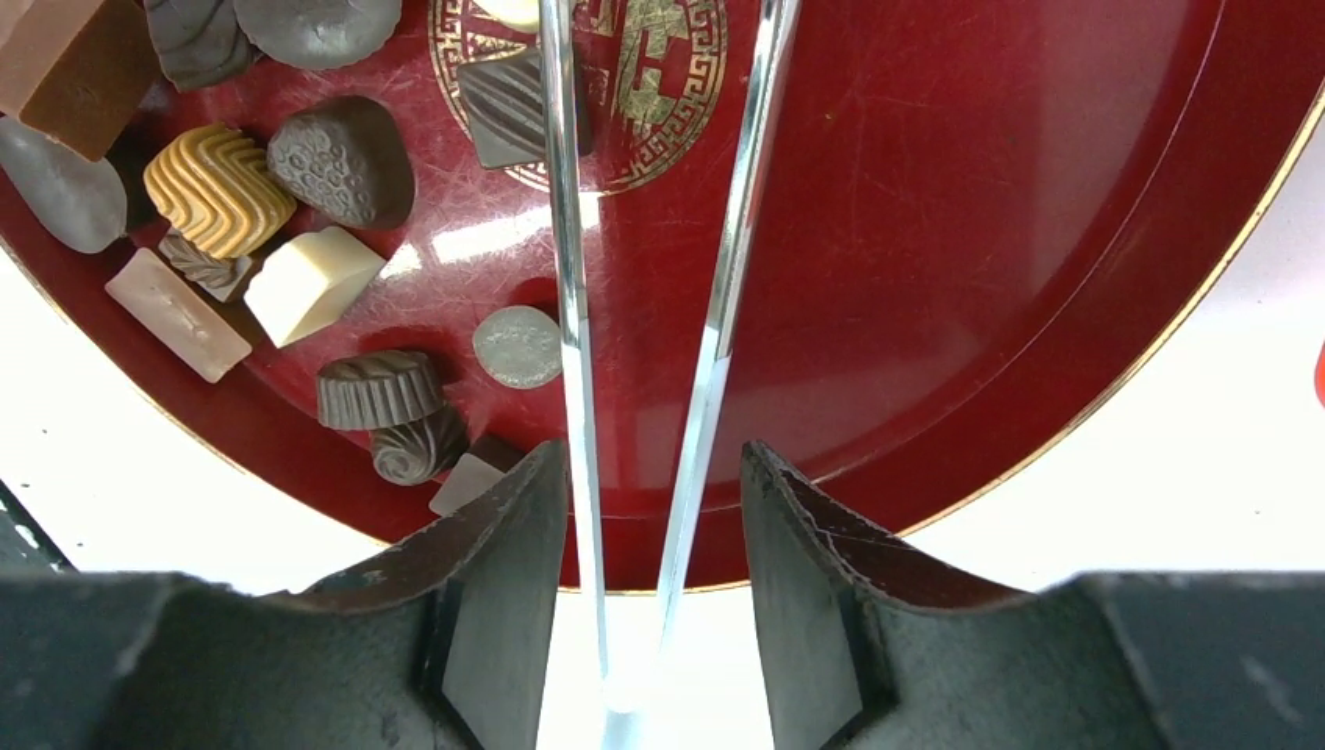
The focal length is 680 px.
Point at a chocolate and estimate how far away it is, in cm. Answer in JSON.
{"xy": [338, 160], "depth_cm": 15.8}
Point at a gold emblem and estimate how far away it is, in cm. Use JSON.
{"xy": [650, 42], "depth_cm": 15.4}
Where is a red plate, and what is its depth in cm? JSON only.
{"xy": [1033, 144], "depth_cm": 15.9}
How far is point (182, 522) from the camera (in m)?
0.246
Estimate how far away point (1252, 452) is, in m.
0.196
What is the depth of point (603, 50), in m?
0.156
